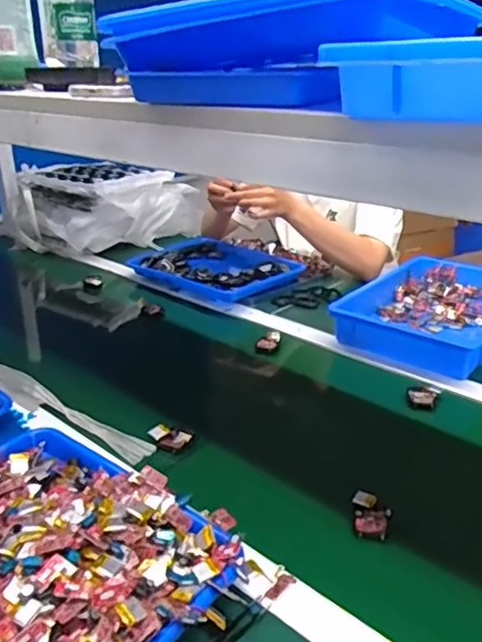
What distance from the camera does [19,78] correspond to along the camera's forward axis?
674 mm

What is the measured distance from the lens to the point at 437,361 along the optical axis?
0.847 metres

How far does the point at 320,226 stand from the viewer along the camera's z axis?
1.151m

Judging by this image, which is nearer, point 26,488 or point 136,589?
point 136,589

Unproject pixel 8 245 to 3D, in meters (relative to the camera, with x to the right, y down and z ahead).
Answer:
(-0.586, -0.192, 1.506)

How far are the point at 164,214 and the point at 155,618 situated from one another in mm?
1090

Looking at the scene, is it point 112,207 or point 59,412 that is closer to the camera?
point 59,412

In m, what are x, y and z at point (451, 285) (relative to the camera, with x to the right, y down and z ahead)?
(0.398, -0.067, 1.109)

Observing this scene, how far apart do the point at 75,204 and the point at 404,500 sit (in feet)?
3.176

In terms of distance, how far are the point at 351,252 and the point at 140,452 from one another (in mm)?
623

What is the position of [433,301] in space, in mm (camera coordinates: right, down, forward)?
(351, -36, 1071)

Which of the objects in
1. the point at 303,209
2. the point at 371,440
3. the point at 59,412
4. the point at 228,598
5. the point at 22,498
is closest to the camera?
the point at 228,598

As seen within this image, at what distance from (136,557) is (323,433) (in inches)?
34.80

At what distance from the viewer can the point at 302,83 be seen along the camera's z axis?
0.427 meters

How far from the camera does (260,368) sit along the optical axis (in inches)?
49.51

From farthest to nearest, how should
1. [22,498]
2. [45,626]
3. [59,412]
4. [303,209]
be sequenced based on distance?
[303,209], [59,412], [22,498], [45,626]

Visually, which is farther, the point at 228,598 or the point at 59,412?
the point at 59,412

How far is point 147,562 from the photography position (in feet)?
1.744

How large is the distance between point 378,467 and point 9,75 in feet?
3.415

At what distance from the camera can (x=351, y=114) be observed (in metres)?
0.348

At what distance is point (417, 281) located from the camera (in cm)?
110.7

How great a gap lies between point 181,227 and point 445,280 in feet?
2.212

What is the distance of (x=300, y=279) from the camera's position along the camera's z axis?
1.191 meters
